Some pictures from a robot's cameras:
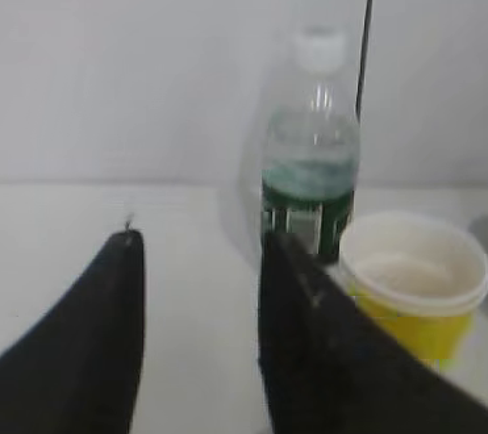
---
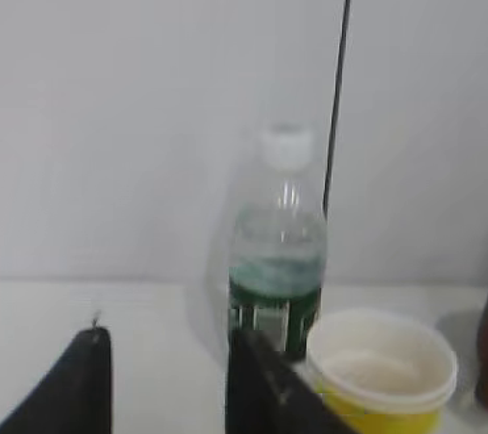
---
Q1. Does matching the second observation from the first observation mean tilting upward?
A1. Yes.

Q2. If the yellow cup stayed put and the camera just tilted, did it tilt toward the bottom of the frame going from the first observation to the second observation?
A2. No.

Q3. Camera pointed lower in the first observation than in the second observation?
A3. Yes.

